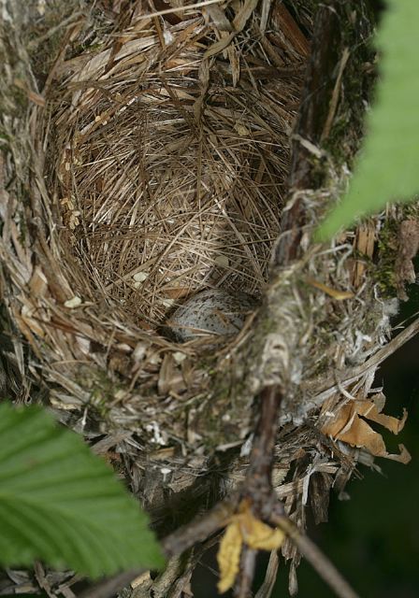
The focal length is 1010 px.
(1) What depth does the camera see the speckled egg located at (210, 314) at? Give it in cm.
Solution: ~23.7 cm
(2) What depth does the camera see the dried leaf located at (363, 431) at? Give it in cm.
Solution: ~23.5 cm
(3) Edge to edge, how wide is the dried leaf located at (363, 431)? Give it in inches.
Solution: ~0.5 in
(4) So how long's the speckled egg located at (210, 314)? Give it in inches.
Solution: ~0.8 in
